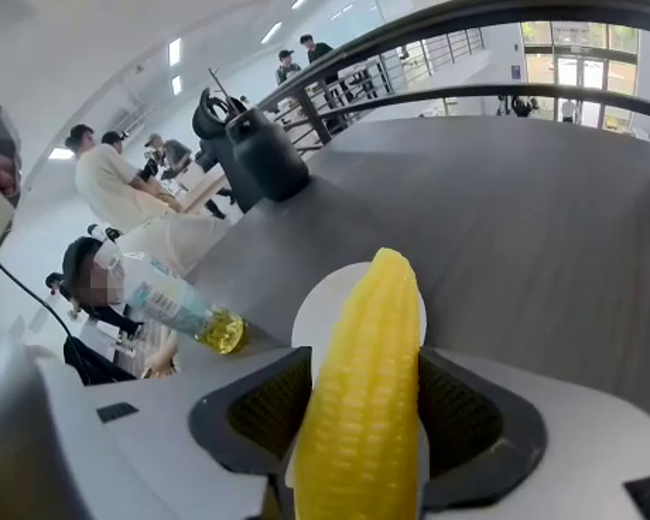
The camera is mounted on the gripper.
d(the white plate seen at [320, 310], the yellow corn cob seen at [362, 428]) (cm) = 18.0
measured depth of the white plate seen at [320, 310] (cm) = 24.7
the yellow corn cob seen at [362, 428] depth value (cm) = 6.7
more remote of point [486, 344] and point [256, 116] = point [256, 116]
depth diff point [397, 197] - point [539, 270] (cm) = 16.7
